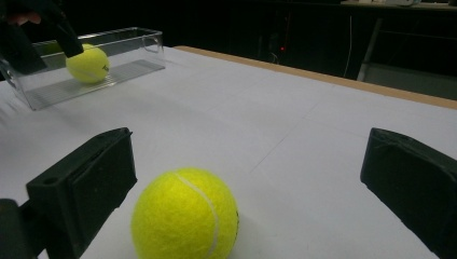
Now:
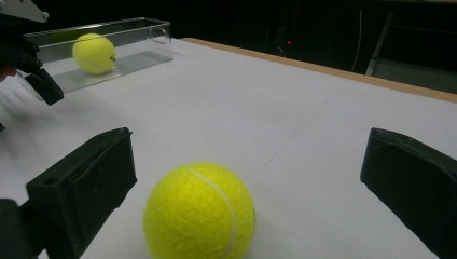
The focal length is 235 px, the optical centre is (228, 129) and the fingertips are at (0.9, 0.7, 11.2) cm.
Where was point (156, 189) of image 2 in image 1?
[143, 194]
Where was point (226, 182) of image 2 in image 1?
[210, 186]
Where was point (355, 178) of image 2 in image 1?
[347, 181]
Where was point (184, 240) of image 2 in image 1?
[169, 241]
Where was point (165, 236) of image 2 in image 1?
[151, 238]
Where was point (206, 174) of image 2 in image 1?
[190, 179]
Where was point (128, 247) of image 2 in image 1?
[118, 251]
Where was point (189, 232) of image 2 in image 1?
[173, 234]
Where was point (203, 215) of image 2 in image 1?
[186, 217]
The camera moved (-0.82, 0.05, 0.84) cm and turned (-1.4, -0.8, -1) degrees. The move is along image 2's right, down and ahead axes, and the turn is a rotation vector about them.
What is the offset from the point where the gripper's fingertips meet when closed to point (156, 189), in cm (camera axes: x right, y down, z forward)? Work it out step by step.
In image 1: (143, 194)
Lens distortion: small
With the camera's turn undone = (143, 194) rotated by (1.4, 0.8, 1) degrees = (146, 186)
Shift in x = 146 − 156 = -10 px
Pixels from centre = 146 − 228 = -82 px
Depth = (focal length × move right − pixels from centre × move ahead) / shift = (235 × (-0.82) − (-82) × 0.84) / (-10) = (-192.7 − (-68.88)) / (-10) = -123.82 / (-10) = 12.4 cm
Right of the camera = (x − centre x) × depth / focal length = (156 − 228) × 12.4 / 235 = -3.8 cm
Down from the camera = (y − centre y) × depth / focal length = (189 − 129) × 12.4 / 235 = 3.2 cm
Offset = (right, down, depth) − fingertips = (-3.8, 3.2, 12.4) − (0.9, 0.7, 11.2) = (-4.7, 2.5, 1.2) cm
Between the fingers? no
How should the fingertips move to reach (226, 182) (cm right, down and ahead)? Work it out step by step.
In image 1: (210, 186)
Lens distortion: small
With the camera's turn undone = (210, 186) rotated by (1.4, 0.8, 1) degrees = (212, 180)
Shift in x = 212 − 226 = -14 px
Pixels from centre = 212 − 228 = -16 px
Depth = (focal length × move right − pixels from centre × move ahead) / shift = (235 × (-0.82) − (-16) × 0.84) / (-14) = (-192.7 − (-13.44)) / (-14) = -179.26 / (-14) = 12.8 cm
Right of the camera = (x − centre x) × depth / focal length = (226 − 228) × 12.8 / 235 = -0.1 cm
Down from the camera = (y − centre y) × depth / focal length = (182 − 129) × 12.8 / 235 = 2.9 cm
Offset = (right, down, depth) − fingertips = (-0.1, 2.9, 12.8) − (0.9, 0.7, 11.2) = (-1.0, 2.2, 1.6) cm
Between the fingers? no
